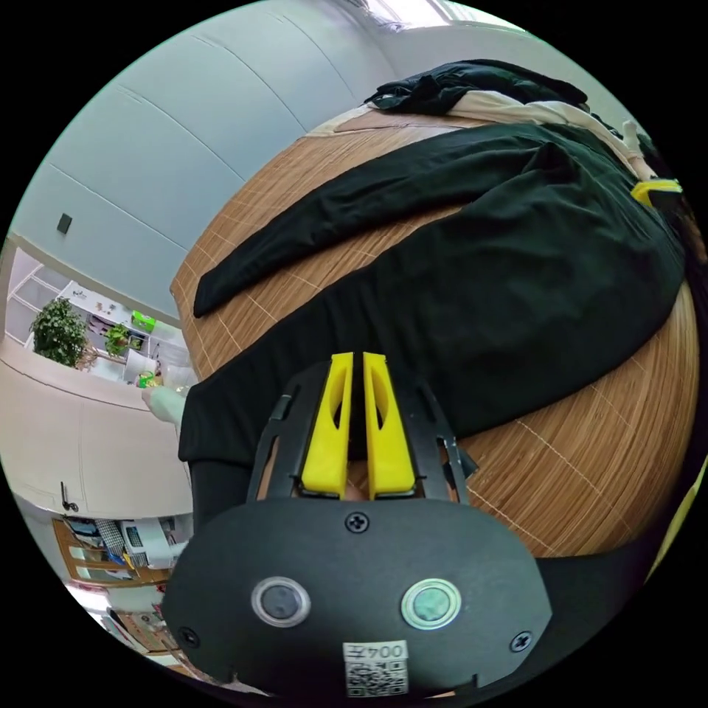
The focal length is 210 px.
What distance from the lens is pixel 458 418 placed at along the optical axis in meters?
0.179

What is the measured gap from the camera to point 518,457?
0.156 meters

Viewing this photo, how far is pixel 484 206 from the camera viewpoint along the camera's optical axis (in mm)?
199

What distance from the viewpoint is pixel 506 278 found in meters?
0.182

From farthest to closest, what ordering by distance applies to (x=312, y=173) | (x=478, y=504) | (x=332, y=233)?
(x=312, y=173) > (x=332, y=233) > (x=478, y=504)

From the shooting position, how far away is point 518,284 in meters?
0.176

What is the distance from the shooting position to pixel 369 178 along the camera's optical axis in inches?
12.23

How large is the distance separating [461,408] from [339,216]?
340 millimetres

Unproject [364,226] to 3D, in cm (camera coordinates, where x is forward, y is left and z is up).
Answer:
(29.3, -1.0, 21.1)

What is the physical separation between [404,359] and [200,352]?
455 millimetres

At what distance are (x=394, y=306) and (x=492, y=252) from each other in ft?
0.437

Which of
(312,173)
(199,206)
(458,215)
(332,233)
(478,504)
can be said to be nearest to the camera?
(478,504)

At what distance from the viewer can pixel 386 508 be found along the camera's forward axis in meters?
0.048

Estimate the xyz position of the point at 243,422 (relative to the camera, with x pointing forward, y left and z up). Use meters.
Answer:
(0.263, 0.162, -0.089)

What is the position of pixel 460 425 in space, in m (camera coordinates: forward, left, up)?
(0.177, -0.096, -0.062)

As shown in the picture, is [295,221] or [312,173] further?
[312,173]

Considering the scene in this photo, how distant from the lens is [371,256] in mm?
284

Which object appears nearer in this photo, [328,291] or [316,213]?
[328,291]

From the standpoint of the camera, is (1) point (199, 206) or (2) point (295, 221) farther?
(1) point (199, 206)

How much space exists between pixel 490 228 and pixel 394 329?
0.177 metres

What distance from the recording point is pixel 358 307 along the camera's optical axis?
242 millimetres

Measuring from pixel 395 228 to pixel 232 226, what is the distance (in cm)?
61.0

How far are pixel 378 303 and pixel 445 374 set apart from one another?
0.108 metres
